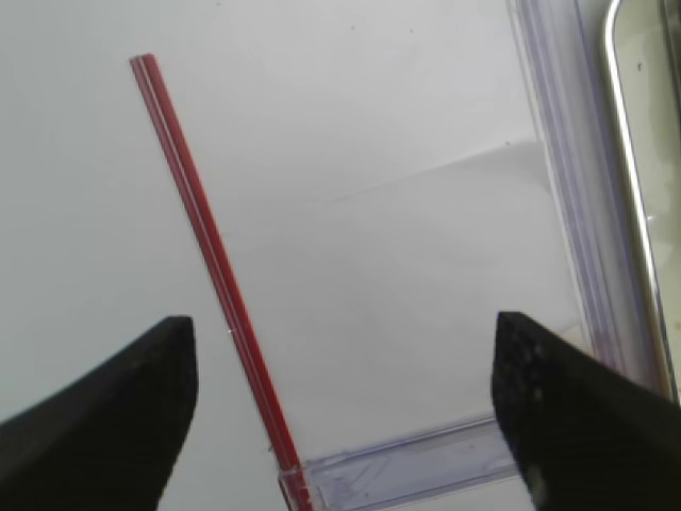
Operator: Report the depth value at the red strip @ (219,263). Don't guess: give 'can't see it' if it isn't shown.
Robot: 24.8 cm
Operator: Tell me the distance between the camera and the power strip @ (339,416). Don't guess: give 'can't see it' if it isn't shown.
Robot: can't see it
